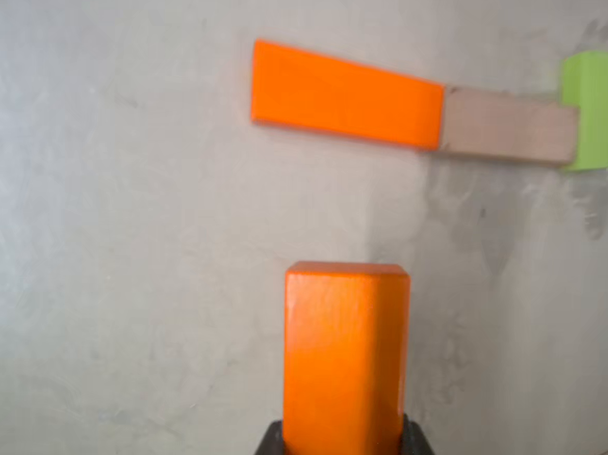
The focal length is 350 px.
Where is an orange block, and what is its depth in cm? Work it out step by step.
Pixel: (346, 300)
Opposite edges: (283, 413), (402, 415)
Span in the image = √((402 - 283)² + (415 - 413)²) = 119 px
Real span ≈ 2.9 cm
Depth = focal length · real span / span in the image = 350 · 2.9 / 119 = 8.5 cm
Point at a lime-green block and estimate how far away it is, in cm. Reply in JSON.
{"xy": [592, 71], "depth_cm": 20.0}
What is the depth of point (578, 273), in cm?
23.7
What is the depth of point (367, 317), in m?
0.082
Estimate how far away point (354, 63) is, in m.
0.157
